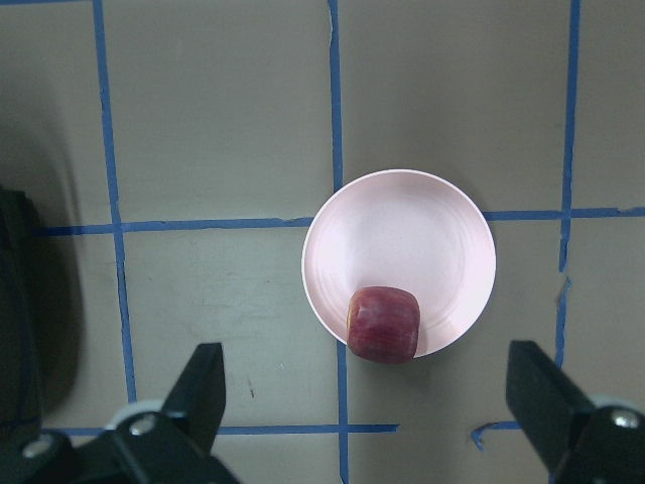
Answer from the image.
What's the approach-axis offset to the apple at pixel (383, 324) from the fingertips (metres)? The apple at pixel (383, 324): 0.266 m.
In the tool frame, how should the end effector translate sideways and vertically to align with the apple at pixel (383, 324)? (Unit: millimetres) You'd move 31 mm right and 96 mm down.
